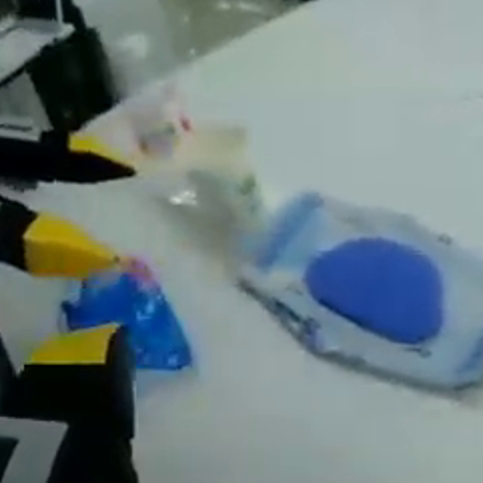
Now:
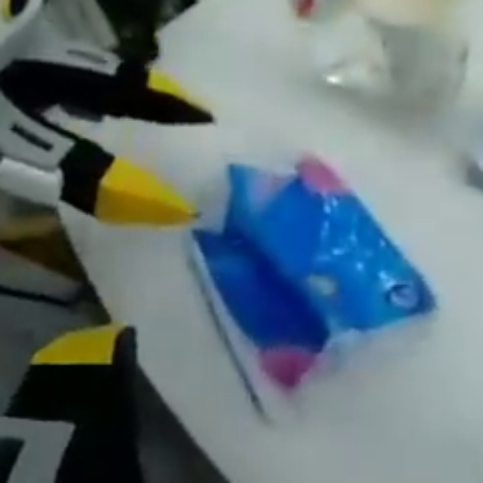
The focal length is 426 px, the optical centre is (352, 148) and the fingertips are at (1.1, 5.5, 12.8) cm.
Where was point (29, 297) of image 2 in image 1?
out of view
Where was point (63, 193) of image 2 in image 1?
out of view
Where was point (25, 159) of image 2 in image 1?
out of view
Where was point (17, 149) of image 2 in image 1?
out of view
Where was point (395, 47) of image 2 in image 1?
[197, 181]
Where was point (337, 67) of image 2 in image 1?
[177, 188]
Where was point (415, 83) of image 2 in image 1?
[215, 207]
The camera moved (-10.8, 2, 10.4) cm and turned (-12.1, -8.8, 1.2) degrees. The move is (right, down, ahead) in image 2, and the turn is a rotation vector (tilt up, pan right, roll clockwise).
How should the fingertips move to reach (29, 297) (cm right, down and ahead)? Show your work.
Same point in image 1: out of view, so can't triangulate
Estimated depth ≈ 22.6 cm
Right of the camera ≈ -23.2 cm
Down from the camera ≈ 10.7 cm
From the fingertips = (right, down, depth) − fingertips = (-23.2, 10.7, 22.6) − (1.1, 5.5, 12.8) = (-24.3, 5.2, 9.8) cm
Between the fingers? no
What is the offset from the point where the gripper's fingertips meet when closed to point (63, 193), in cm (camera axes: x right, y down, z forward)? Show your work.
Same point in image 1: out of view, so can't triangulate
Estimated depth ≈ 16.1 cm
Right of the camera ≈ -13.2 cm
Down from the camera ≈ 2.0 cm
From the fingertips = (right, down, depth) − fingertips = (-13.2, 2.0, 16.1) − (1.1, 5.5, 12.8) = (-14.3, -3.5, 3.3) cm
Between the fingers? no
